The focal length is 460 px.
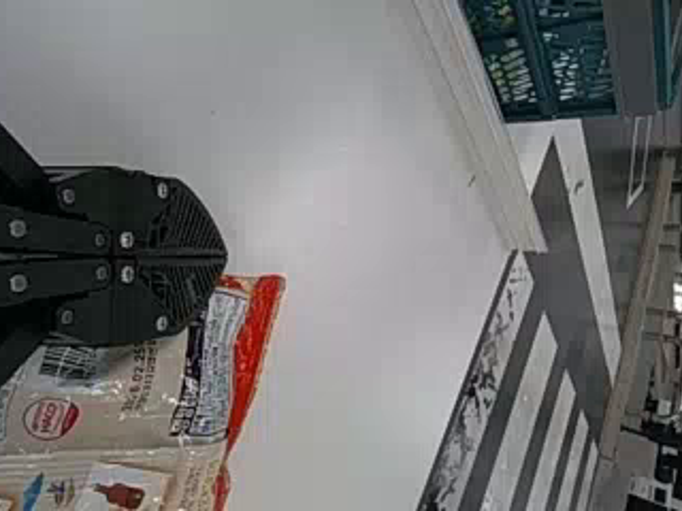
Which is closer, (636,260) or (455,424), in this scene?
(455,424)

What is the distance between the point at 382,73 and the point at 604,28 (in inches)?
6.66

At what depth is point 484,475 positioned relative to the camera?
259.9cm

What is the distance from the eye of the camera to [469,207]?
0.458 m

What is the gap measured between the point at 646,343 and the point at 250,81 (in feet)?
26.207

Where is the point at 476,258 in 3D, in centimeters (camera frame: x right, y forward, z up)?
(14.3, 48.1, -0.3)

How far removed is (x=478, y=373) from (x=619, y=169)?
3.420 metres

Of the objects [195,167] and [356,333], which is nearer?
[195,167]

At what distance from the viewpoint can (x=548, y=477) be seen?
3.674 metres

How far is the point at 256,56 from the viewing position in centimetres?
25.2

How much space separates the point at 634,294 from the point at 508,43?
6.863m

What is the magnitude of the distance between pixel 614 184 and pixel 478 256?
4.814 m

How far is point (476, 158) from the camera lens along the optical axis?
44.2 centimetres

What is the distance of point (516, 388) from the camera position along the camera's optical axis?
112.26 inches

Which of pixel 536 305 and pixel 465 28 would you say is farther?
pixel 536 305

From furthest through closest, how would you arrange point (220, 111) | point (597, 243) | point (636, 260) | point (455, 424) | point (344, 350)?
point (636, 260)
point (597, 243)
point (455, 424)
point (344, 350)
point (220, 111)

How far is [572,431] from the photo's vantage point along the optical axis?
4.122 meters

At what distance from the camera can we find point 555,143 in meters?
2.958

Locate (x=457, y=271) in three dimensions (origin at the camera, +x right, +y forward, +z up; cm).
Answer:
(11.4, 45.0, -1.6)

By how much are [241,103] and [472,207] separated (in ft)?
0.938

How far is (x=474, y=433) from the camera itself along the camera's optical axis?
241.0 cm

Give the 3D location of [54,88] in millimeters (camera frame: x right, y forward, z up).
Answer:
(-110, 182, 65)

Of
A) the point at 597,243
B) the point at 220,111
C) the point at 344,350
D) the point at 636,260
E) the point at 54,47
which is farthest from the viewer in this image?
the point at 636,260
